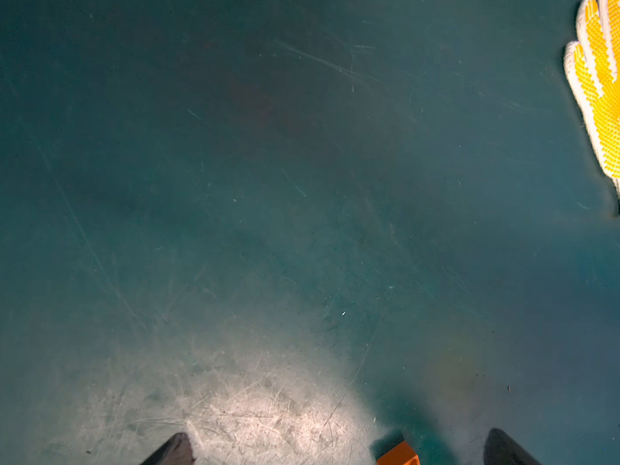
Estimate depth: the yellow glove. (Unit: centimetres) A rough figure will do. 29 centimetres
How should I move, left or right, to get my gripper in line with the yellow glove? right
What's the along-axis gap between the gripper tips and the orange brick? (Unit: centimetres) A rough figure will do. 8 centimetres
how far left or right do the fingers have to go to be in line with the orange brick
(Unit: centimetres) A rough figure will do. right: 5 centimetres
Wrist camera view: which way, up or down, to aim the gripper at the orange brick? down
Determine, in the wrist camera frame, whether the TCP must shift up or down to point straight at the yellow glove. up
